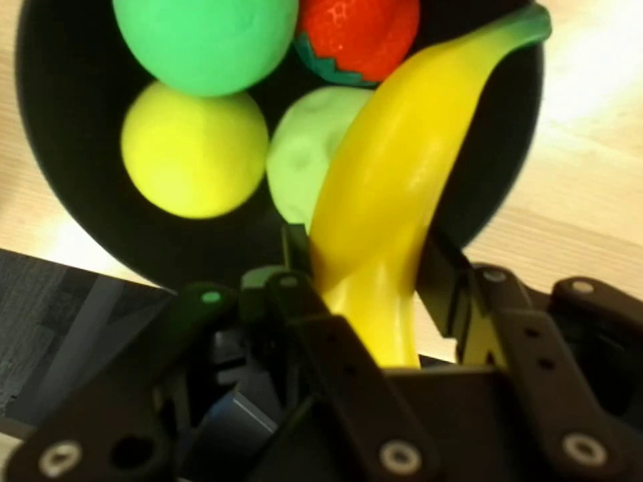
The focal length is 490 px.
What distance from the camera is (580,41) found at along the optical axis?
0.691ft

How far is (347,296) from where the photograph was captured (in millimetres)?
148

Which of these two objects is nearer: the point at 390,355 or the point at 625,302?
the point at 625,302

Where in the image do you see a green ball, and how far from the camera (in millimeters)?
(208, 41), 154 millimeters

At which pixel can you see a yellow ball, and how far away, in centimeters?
[194, 150], 18.6 centimeters

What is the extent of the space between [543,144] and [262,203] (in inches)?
5.38

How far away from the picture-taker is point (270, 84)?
222 mm

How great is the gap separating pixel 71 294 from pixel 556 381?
1693 mm

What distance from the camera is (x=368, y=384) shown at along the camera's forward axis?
0.263 ft

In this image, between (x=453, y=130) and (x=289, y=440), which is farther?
(x=453, y=130)

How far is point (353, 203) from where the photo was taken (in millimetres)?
144

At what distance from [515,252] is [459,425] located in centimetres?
21.3

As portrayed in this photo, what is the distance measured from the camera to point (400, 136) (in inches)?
5.60

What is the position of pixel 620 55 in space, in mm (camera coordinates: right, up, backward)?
(124, 77, -214)

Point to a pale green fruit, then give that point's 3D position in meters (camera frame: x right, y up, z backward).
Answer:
(309, 144), at (-0.005, 0.037, -0.190)

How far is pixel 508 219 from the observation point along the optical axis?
0.265m

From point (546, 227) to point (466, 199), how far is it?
3.79 inches

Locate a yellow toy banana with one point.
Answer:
(396, 167)

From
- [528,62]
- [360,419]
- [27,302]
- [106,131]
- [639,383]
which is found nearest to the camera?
[360,419]

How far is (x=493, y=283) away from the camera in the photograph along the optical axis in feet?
0.419

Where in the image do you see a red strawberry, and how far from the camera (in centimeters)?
(359, 33), 18.1 centimeters

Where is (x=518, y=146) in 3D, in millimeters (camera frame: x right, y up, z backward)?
(70, 33, -180)
